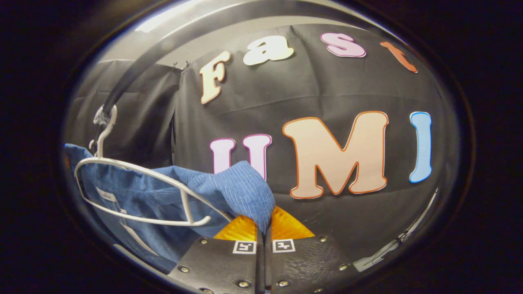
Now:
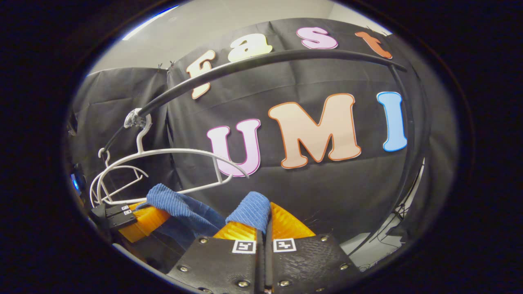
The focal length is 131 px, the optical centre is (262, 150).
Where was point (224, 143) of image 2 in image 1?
[227, 159]
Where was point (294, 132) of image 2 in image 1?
[312, 156]
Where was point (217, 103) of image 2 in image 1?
[226, 111]
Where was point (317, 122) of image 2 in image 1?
[342, 146]
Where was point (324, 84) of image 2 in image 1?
[353, 97]
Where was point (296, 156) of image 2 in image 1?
[310, 186]
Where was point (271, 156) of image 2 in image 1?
[280, 181]
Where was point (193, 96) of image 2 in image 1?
[202, 100]
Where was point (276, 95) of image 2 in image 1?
[294, 107]
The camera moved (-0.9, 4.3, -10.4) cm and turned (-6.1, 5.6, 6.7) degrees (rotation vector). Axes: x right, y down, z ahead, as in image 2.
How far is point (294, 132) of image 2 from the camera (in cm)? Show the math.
Match in image 1: (312, 156)
Lens distortion: small
With the camera's turn undone = (312, 156) rotated by (6.1, -5.6, -6.7) degrees = (297, 137)
Parallax in y = 137 - 132 = 5 px, too small to triangulate
Depth by eye ≈ 49.9 cm
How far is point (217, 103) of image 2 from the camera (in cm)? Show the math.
Match in image 1: (226, 111)
Lens distortion: too large to triangulate
Depth by eye ≈ 62.5 cm
